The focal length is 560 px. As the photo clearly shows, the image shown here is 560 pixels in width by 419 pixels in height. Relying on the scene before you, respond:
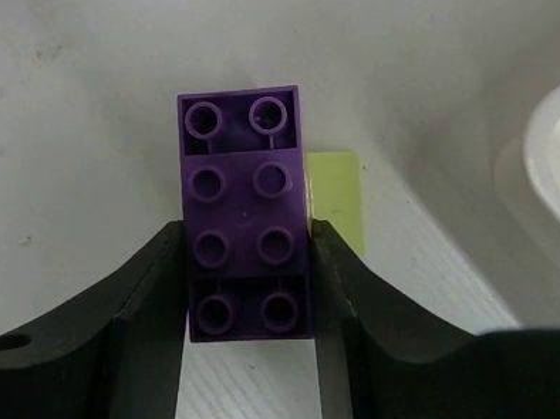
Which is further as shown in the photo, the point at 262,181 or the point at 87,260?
the point at 87,260

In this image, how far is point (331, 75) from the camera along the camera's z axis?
0.573ft

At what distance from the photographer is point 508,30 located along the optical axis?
16.9 centimetres

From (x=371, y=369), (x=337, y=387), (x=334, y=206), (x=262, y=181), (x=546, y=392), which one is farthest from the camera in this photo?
(x=334, y=206)

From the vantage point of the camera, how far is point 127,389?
0.084 m

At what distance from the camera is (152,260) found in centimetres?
11.6

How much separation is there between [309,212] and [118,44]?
8.9cm

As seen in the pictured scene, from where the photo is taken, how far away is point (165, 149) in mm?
181

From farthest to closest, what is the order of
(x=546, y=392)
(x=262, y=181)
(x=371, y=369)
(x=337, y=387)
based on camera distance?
(x=262, y=181), (x=337, y=387), (x=371, y=369), (x=546, y=392)

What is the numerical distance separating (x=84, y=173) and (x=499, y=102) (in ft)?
0.439

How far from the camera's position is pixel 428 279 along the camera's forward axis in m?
0.174

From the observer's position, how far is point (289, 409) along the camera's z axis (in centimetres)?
18.0

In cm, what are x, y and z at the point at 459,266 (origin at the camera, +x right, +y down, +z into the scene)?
(5.5, 1.7, 17.3)

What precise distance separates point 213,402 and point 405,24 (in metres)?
0.133

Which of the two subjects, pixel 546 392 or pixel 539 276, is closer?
pixel 546 392

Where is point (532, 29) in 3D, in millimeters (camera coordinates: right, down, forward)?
(77, -55, 168)

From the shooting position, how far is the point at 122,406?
8.2 centimetres

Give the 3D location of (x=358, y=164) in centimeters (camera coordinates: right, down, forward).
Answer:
(2.4, -1.4, 17.4)

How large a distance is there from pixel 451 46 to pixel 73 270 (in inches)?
5.54

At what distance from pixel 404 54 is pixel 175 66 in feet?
0.240

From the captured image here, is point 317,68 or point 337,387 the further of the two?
point 317,68

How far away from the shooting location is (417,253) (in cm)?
17.4

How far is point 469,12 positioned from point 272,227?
9.5 centimetres
